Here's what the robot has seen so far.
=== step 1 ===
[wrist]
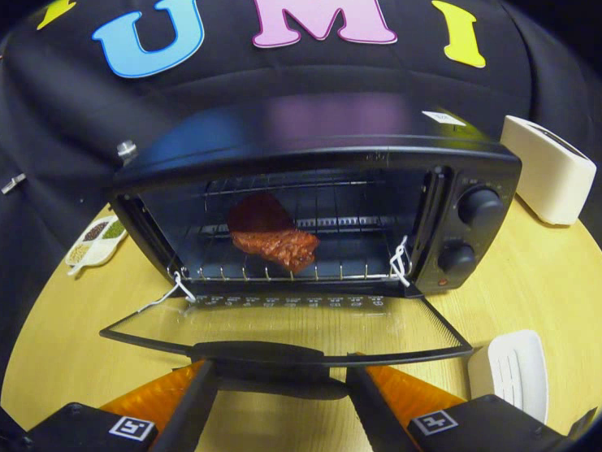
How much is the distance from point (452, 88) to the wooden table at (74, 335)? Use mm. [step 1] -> About 1099 millimeters
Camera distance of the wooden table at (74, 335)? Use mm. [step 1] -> About 272 millimeters
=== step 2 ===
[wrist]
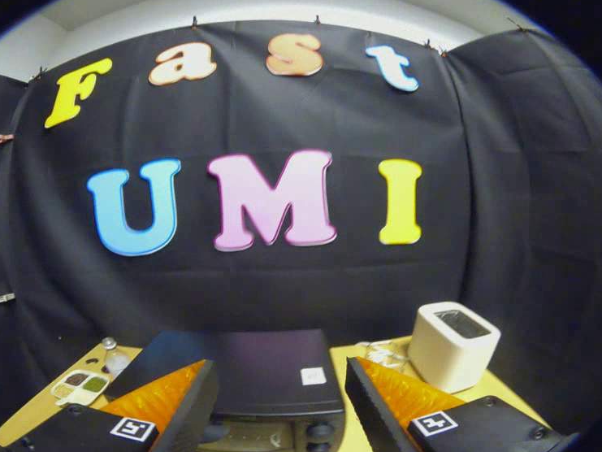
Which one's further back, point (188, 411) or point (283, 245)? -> Point (283, 245)
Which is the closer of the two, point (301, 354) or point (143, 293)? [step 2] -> Point (301, 354)
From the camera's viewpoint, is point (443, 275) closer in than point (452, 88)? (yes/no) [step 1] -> Yes
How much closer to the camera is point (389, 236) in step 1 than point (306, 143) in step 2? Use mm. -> 510 millimeters
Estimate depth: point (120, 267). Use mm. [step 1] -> About 386 millimeters
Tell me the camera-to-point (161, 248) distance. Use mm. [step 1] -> About 248 millimeters
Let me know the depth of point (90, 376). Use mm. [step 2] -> About 431 millimeters
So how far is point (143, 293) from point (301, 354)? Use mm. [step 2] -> About 620 millimeters
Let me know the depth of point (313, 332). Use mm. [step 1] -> About 256 millimeters
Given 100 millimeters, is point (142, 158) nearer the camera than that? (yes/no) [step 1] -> No
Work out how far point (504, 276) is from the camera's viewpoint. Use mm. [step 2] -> About 845 millimeters
